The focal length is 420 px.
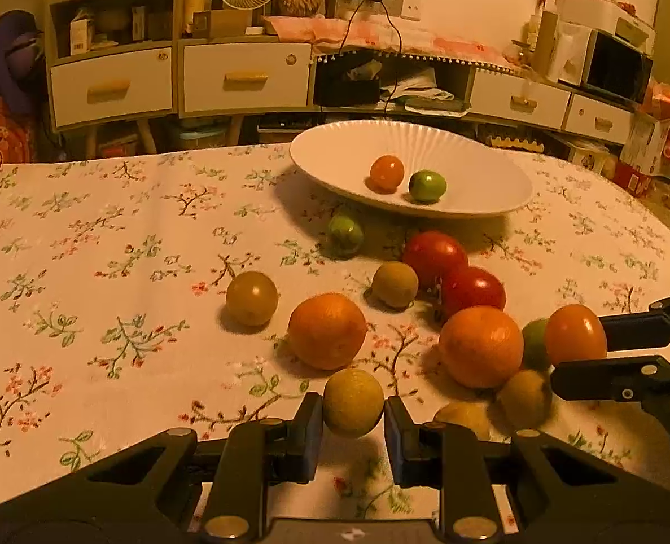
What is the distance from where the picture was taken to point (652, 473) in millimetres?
149

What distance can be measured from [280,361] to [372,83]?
1160mm

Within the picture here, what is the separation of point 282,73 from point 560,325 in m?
1.134

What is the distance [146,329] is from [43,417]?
7.6 cm

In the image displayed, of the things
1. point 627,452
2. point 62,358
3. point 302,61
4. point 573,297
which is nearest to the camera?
point 627,452

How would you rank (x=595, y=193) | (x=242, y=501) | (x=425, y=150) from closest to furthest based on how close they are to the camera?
(x=242, y=501) → (x=425, y=150) → (x=595, y=193)

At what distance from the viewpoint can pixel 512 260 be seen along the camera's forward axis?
0.976 feet

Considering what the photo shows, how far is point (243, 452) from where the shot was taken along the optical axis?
0.083 m

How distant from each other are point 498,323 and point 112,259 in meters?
0.243

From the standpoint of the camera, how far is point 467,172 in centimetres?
38.6

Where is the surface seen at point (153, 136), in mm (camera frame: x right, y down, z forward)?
(-549, -419, 1150)

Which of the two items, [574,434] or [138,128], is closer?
[574,434]

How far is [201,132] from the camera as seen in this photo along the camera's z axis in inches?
45.99

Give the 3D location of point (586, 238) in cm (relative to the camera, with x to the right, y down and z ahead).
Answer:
(23.4, -3.6, 34.3)

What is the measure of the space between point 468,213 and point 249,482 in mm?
233

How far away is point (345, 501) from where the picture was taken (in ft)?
0.479

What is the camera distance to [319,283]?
257 mm

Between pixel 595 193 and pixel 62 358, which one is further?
pixel 595 193

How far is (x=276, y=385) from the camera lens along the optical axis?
192 millimetres

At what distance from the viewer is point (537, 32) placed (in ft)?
4.281

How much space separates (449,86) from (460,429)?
1434mm

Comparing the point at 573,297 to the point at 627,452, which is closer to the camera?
the point at 627,452

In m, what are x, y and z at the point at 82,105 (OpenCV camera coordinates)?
(-0.711, -0.482, 0.964)
